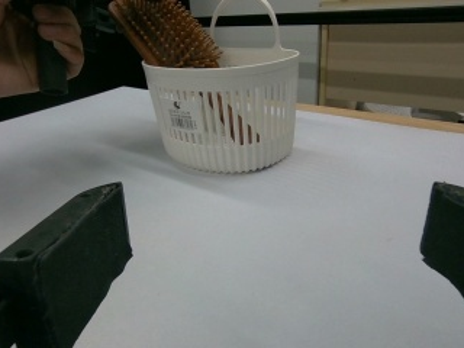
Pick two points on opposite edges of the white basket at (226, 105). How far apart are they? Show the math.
Actual size ≈ 15.0 cm
Edge pixels: (162, 137), (297, 66)
Size in the image = sqrt((297 - 162)^2 + (137 - 66)^2) = 153 px
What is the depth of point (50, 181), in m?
0.318
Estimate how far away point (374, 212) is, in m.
0.241
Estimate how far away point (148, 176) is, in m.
0.316
